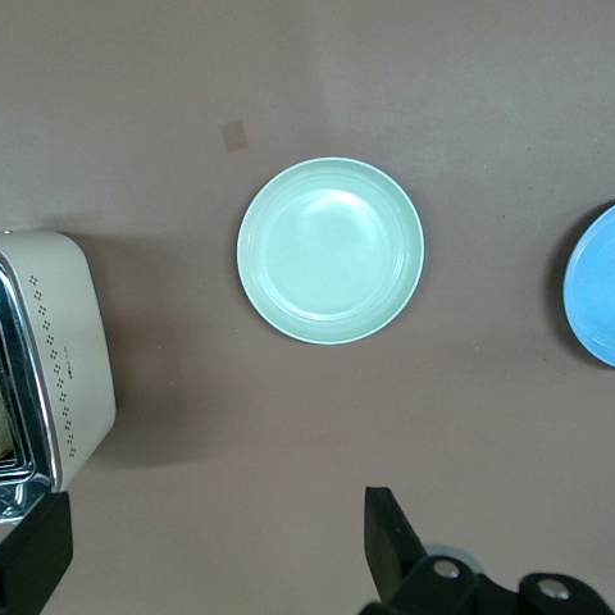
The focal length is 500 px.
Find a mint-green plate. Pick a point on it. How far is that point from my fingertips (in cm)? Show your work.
Where the fingertips would meet: at (221, 500), depth ≈ 16.4 cm
Mint-green plate: at (329, 242), depth ≈ 54.4 cm
Forward = object depth - fingertip depth = 54.4 - 16.4 = 38.0 cm
Right of the fingertips ≈ 9.5 cm
Down from the fingertips ≈ -13.9 cm
Straight-line distance = sqrt(forward^2 + right^2 + down^2) = sqrt(38.0^2 + 9.5^2 + (-13.9)^2) = 41.6 cm
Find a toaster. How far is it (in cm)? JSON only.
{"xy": [13, 287], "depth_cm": 39.1}
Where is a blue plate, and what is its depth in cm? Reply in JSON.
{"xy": [611, 278], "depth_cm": 54.1}
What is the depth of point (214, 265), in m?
0.560
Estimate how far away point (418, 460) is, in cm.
59.6
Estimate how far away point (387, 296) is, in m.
0.548
